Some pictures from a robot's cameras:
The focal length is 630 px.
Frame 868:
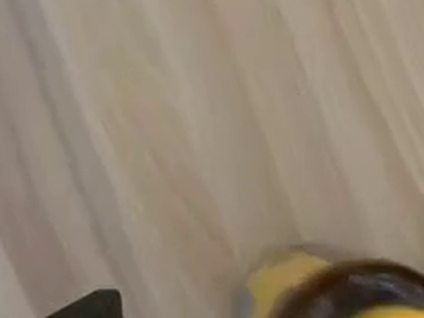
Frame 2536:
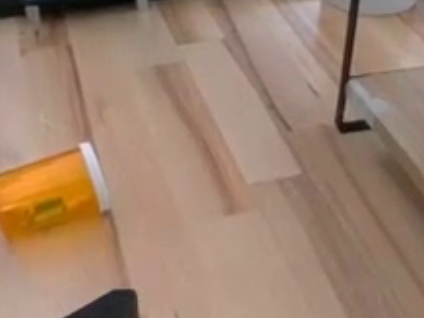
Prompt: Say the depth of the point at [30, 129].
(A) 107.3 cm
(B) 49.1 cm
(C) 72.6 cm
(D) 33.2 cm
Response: B

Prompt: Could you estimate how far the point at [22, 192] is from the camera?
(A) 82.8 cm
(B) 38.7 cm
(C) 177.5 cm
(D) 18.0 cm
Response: B

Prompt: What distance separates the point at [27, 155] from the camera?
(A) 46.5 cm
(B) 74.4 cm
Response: A

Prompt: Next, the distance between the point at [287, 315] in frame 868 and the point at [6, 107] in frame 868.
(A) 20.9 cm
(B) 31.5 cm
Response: A

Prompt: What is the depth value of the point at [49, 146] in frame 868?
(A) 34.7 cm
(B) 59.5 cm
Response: A

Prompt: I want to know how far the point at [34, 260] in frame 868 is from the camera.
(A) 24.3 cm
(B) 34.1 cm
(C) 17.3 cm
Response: B

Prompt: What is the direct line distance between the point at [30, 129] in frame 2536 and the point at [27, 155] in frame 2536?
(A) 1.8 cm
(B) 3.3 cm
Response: B

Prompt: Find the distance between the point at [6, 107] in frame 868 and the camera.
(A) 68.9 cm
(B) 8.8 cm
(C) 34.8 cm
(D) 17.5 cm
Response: C

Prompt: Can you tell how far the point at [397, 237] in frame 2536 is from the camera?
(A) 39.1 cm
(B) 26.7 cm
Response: A

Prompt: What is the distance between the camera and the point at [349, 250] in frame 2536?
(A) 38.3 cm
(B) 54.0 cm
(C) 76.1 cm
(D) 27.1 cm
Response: A

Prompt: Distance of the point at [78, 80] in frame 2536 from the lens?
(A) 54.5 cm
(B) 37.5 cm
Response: A

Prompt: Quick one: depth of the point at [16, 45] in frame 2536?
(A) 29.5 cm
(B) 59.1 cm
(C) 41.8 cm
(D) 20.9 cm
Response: B

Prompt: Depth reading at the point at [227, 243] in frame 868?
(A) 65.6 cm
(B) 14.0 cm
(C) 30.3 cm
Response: C

